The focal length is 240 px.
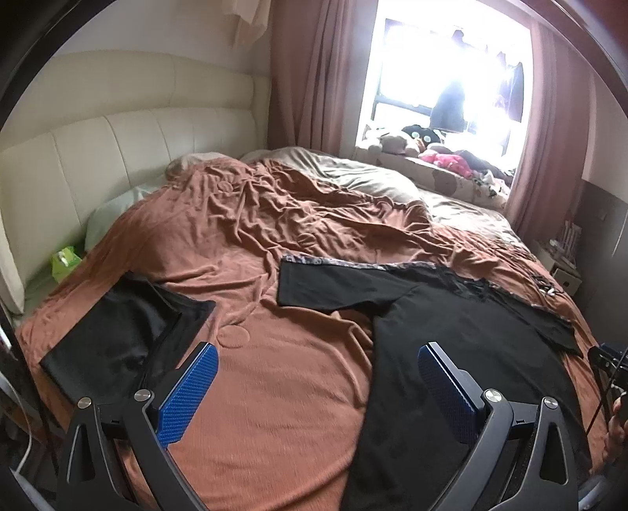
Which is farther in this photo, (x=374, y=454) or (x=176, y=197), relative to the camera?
(x=176, y=197)

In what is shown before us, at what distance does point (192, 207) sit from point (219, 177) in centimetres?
16.6

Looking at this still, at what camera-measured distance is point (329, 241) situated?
0.658m

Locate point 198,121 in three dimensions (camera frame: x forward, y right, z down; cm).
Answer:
(83.8, -52.7, -68.1)

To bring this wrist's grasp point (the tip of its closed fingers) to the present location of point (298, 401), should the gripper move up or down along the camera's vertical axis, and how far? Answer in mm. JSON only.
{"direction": "down", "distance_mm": 137}

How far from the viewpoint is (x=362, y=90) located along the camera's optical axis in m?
1.172

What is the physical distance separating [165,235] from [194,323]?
23.7 cm

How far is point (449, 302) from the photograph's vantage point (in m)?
0.510

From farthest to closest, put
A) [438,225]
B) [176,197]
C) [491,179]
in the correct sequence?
[491,179] → [438,225] → [176,197]

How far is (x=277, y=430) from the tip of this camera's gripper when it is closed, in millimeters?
203

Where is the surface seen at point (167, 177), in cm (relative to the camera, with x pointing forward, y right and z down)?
(60.1, -45.7, -29.4)

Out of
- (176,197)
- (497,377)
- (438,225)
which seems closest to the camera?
(497,377)

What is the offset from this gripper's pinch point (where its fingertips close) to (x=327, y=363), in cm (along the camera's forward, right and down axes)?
(21.6, 2.0, 10.2)

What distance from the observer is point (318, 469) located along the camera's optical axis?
0.210 meters

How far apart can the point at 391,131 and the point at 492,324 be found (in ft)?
4.967

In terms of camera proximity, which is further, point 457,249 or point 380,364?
point 457,249

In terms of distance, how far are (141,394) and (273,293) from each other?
403mm

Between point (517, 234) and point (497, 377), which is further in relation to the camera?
point (517, 234)

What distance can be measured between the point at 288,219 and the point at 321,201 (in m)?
0.231

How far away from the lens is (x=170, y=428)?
61mm

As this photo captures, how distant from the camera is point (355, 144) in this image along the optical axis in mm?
1456

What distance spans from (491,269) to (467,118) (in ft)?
5.803

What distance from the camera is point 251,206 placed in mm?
676

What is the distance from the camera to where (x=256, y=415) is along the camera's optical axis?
261 millimetres

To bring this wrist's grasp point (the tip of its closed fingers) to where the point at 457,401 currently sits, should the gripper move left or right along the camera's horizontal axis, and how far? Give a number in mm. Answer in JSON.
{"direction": "right", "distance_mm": 52}

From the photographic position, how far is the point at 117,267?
1.321ft

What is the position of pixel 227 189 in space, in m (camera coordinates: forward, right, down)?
(0.643, -0.257, -0.242)
